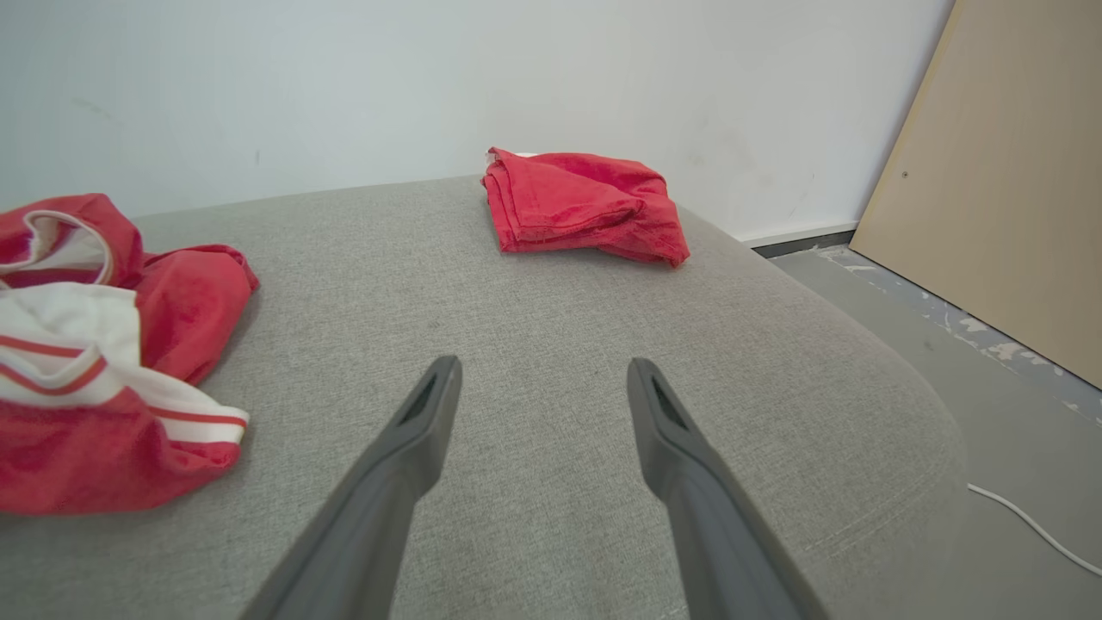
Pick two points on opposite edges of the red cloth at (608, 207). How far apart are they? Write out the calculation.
Real span ~ 14.2 cm
Endpoints: (487, 197), (677, 214)
Span in pixels = sqrt((677 - 487)**2 + (214 - 197)**2) = 191 px
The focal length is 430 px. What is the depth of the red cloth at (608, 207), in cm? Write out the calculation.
Depth = focal length * real span / span in pixels = 430 * 14.2 / 191 = 32.0 cm
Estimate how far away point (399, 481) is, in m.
0.08
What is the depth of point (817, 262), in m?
1.13
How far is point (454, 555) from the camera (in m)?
0.16
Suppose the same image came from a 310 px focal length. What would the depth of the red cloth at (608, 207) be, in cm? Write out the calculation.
Depth = focal length * real span / span in pixels = 310 * 14.2 / 191 = 23.0 cm
